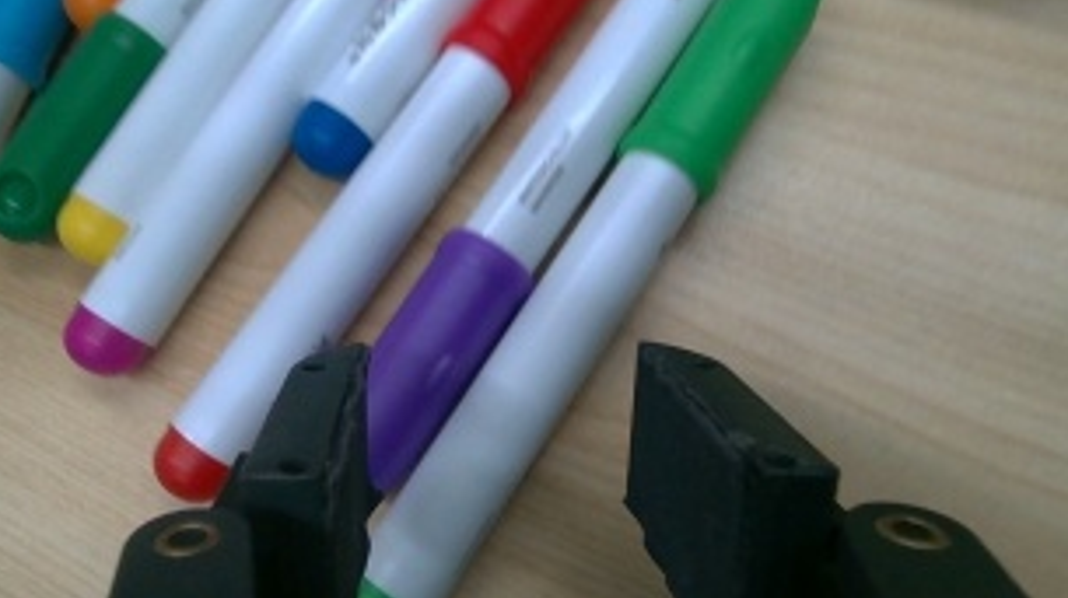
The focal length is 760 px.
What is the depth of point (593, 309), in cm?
12.4
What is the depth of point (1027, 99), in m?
0.13
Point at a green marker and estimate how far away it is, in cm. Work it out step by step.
Position in the image: (572, 299)
Edge pixels: (546, 273), (620, 320)
Span in pixels = √((620 - 546)² + (320 - 273)²) = 88 px
True span ≈ 1.5 cm
Distance = focal length × true span / span in pixels = 760 × 1.5 / 88 = 13.0 cm
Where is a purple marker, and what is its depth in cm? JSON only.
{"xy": [467, 319], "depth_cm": 12.3}
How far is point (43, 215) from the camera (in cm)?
14.3
